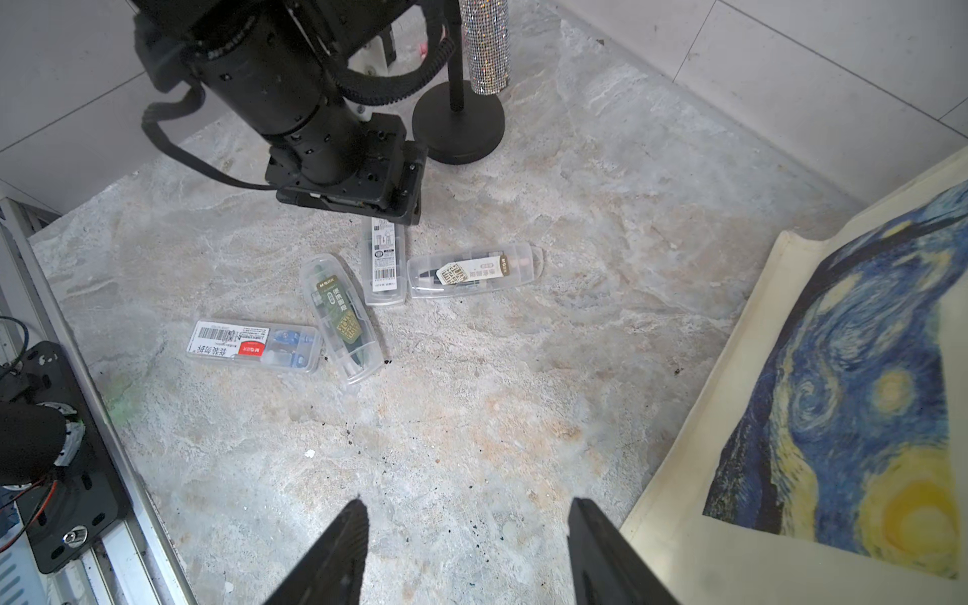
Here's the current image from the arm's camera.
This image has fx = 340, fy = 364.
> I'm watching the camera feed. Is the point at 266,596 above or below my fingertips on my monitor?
below
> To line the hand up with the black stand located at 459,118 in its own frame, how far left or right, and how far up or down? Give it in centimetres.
1.7 centimetres to the left / 10.8 centimetres up
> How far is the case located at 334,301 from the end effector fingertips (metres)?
about 0.306 metres
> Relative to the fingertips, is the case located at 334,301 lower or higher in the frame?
higher
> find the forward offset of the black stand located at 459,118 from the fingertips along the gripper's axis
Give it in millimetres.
about 411 millimetres
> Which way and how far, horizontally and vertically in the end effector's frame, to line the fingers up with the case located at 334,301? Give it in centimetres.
14.5 centimetres to the left / 5.6 centimetres down
